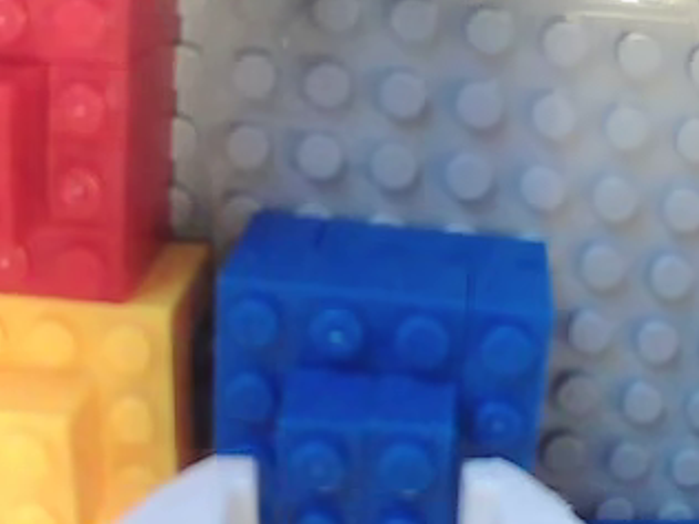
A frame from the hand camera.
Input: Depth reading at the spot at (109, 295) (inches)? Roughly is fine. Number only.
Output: 5
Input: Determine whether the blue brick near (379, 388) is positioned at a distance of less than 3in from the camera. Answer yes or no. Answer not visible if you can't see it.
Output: No
